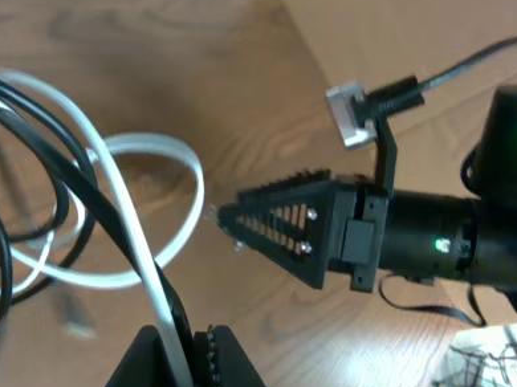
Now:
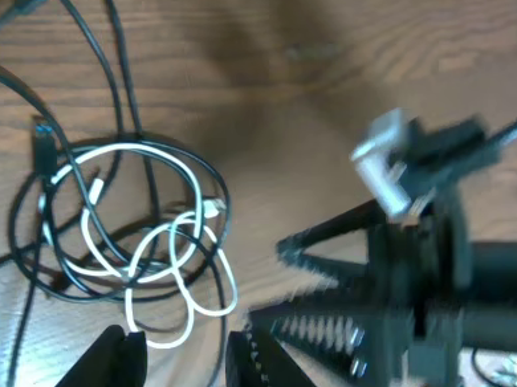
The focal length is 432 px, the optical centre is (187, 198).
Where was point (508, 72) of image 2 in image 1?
[341, 140]
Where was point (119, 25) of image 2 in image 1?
out of view
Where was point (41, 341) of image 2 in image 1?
out of view
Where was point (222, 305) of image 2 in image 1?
out of view
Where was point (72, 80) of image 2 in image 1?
out of view
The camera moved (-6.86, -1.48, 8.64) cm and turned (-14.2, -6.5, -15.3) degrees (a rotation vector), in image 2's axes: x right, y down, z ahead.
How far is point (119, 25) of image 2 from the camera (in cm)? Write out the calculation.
Same point in image 1: out of view, so can't triangulate
Depth ≈ 32.6 cm
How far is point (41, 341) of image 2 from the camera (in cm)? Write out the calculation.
Same point in image 1: out of view, so can't triangulate
Depth ≈ 29.7 cm
